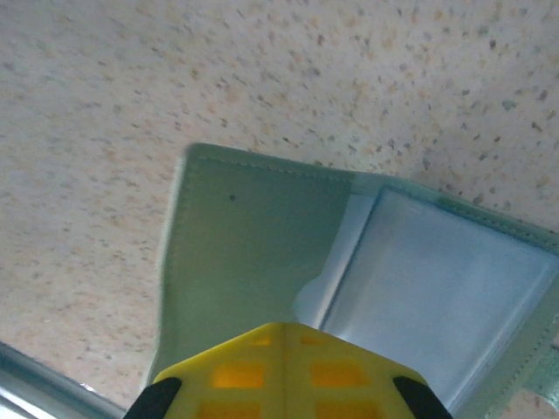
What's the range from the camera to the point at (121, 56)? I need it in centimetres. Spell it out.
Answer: sixteen centimetres
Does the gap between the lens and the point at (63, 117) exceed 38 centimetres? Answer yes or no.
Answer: no
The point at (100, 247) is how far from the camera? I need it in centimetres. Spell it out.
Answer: nineteen centimetres
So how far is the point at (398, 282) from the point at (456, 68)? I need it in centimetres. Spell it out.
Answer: eight centimetres
